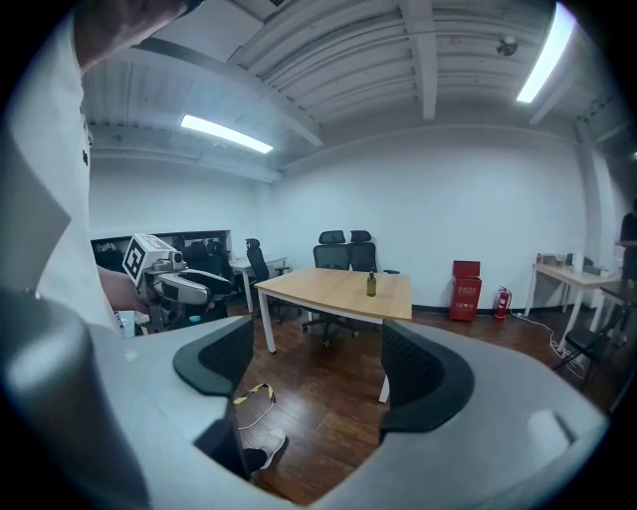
### Using depth, how far is the bottle at x=370, y=285 from point x=276, y=187?
1) 1.17m
2) 2.25m
2

### Next, the distance between point x=336, y=348 and point x=399, y=151.
1) 0.49m
2) 0.98m
3) 0.25m
4) 1.95m
4

### Compare the depth of point x=270, y=183 and the bottle at x=370, y=285. Which is farther?
1) point x=270, y=183
2) the bottle at x=370, y=285
1

### I need the depth offset of point x=276, y=187 relative to point x=336, y=348, please.
1) 2.51m
2) 0.65m
3) 1.28m
3

### Depth of point x=399, y=151 from the viewer?
1) 1.30m
2) 0.74m
1

### Along the viewing direction, how far away is point x=348, y=229?
1) 7.77m
2) 1.75m
3) 3.69m
2

